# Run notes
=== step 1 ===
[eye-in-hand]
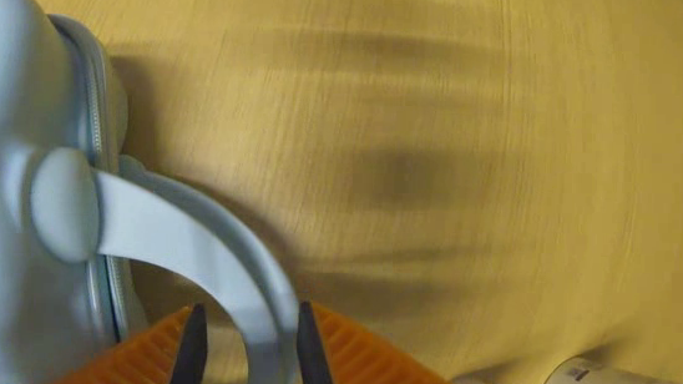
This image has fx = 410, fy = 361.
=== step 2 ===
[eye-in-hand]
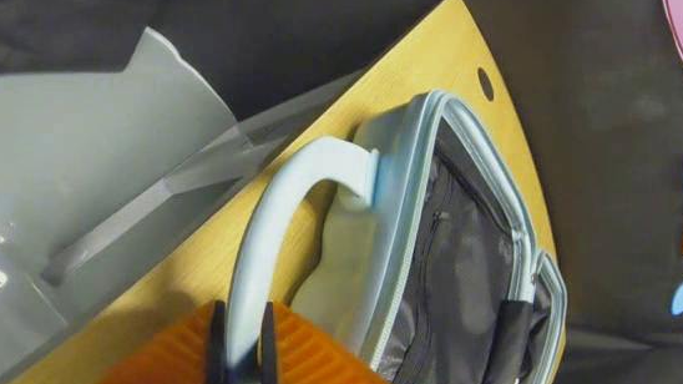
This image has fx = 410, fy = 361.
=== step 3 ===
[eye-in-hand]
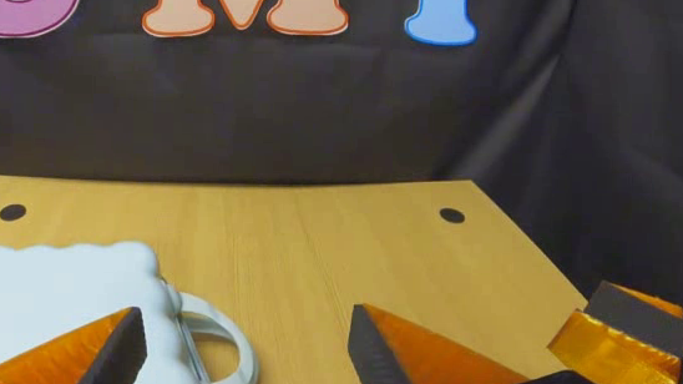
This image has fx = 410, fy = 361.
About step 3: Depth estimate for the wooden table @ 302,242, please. approximately 64.3cm
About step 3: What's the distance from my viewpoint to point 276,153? approximately 74.1cm
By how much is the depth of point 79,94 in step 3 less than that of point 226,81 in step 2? 31.0cm
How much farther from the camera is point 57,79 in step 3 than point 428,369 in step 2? 30.9cm
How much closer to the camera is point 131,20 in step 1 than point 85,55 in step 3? 33.5cm
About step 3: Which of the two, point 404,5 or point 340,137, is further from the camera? point 340,137
